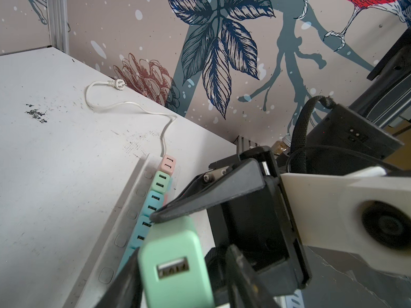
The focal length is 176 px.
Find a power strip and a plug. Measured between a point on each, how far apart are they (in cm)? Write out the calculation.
Power strip: pixel (160, 184), depth ≈ 29.5 cm
Plug: pixel (173, 265), depth ≈ 6.8 cm
Offset in the image plane ≈ 3.8 cm
Depth offset = 29.5 − 6.8 = 22.7 cm
Straight-line distance = √(offset in the image plane² + depth offset²) = √(3.8² + 22.7²) = 23.0 cm
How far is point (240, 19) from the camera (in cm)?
46.5
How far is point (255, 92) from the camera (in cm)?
56.7
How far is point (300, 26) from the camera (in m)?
0.45
